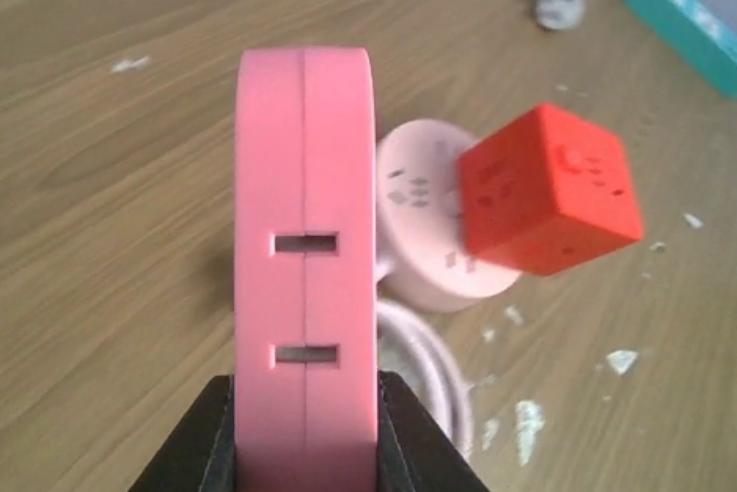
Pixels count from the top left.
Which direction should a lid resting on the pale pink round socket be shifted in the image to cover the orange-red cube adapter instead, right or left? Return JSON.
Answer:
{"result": "right"}
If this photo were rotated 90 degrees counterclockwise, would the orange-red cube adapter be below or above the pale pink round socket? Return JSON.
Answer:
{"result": "above"}
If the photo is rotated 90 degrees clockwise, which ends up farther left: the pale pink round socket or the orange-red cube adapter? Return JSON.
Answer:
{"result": "the pale pink round socket"}
